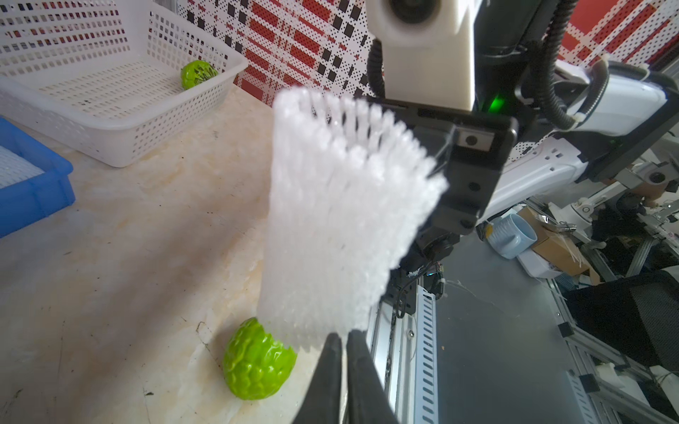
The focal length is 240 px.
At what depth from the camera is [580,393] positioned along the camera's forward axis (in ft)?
1.591

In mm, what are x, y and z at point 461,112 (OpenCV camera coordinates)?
(67, -52, 136)

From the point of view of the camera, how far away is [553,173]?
0.354m

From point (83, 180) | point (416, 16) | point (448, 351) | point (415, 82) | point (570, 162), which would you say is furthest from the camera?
point (448, 351)

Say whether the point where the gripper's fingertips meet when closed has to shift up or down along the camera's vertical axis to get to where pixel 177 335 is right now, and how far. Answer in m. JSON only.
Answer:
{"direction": "down", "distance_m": 0.081}

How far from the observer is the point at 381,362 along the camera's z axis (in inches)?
13.71

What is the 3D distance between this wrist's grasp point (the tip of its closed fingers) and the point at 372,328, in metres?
0.314

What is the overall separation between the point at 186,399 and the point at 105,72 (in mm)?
550

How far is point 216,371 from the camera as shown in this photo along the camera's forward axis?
262 mm

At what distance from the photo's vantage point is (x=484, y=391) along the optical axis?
391 millimetres

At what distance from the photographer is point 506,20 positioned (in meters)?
0.149

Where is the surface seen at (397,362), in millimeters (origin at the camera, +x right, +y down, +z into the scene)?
(81, 215, 358)

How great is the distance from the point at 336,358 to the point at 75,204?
0.402 meters

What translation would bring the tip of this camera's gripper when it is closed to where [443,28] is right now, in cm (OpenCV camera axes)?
(3.8, -11.5, -0.4)

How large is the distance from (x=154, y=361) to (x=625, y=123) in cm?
58.0

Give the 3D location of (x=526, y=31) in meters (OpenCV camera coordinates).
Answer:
(0.119, -0.109, 0.156)

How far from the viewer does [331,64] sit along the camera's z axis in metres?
0.611

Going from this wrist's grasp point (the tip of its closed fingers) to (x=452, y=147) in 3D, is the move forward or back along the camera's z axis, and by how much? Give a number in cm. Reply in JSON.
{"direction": "forward", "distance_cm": 4.7}

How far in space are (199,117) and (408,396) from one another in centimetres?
57.3

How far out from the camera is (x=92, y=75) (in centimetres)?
42.9

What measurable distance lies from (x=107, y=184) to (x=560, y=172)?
25.50 inches

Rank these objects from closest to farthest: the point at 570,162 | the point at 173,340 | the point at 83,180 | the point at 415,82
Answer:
the point at 415,82
the point at 173,340
the point at 83,180
the point at 570,162

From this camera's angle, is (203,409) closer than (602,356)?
Yes

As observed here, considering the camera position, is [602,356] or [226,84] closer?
[226,84]

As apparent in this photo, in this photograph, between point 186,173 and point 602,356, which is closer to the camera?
point 186,173

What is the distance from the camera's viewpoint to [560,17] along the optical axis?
0.506ft

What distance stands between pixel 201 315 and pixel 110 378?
0.277ft
